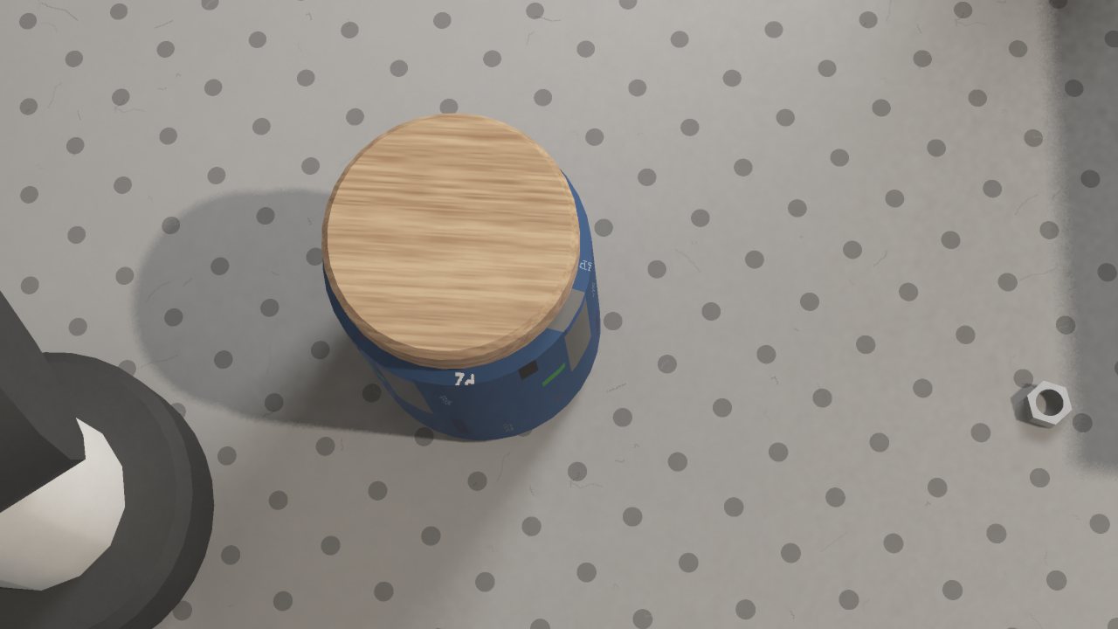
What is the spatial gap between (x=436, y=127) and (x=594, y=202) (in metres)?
0.118

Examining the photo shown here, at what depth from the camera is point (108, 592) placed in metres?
0.517

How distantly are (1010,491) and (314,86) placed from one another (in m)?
0.274

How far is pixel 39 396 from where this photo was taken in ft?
1.349

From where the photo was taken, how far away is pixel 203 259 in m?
0.580

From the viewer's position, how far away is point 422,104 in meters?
0.590

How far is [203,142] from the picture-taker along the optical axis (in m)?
0.591

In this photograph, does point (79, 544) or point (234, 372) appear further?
point (234, 372)

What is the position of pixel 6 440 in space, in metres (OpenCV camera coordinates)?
(-0.126, 0.029, 0.384)

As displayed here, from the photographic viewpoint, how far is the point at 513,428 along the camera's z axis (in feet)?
1.772

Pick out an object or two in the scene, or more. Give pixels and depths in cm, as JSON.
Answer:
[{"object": "jar", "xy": [464, 274], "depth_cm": 45.9}]

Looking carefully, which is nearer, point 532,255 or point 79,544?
point 532,255

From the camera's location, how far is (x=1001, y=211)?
56.9 cm

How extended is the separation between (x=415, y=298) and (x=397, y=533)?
12.2cm

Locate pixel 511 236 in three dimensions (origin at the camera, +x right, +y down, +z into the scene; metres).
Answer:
(-0.013, -0.021, 0.461)

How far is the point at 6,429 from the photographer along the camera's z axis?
38.3 centimetres

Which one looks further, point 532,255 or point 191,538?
point 191,538

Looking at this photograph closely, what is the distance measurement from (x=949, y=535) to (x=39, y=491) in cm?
28.1
